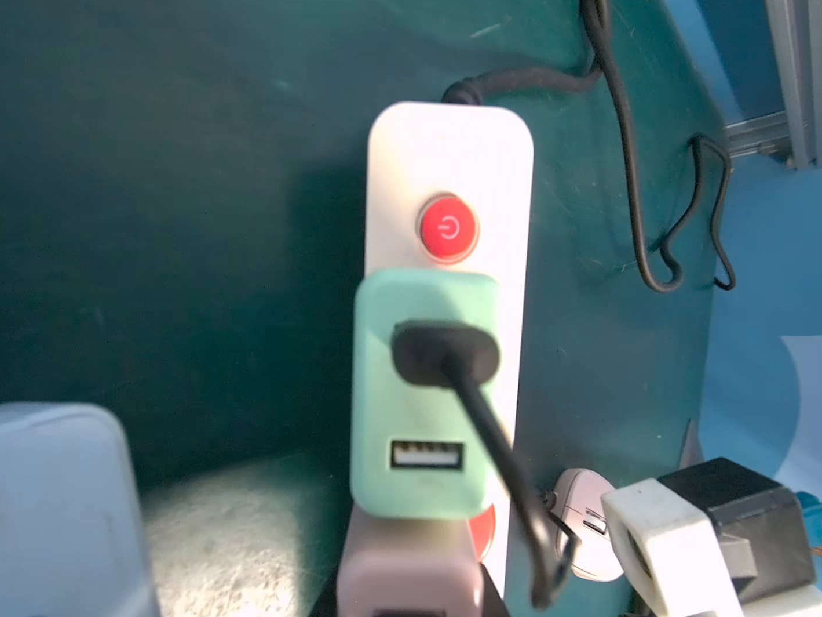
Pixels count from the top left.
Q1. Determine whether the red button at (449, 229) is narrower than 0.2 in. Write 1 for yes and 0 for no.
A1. 0

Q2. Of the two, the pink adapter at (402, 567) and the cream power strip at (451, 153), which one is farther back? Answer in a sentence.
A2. Depth comparison of the pink adapter at (402, 567) and the cream power strip at (451, 153): the farther is the cream power strip.

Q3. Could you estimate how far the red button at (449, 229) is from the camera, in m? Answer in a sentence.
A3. The depth of the red button at (449, 229) is 0.09 m.

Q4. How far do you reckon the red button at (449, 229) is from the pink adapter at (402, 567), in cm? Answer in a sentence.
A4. The distance separating the red button at (449, 229) and the pink adapter at (402, 567) is roughly 7 cm.

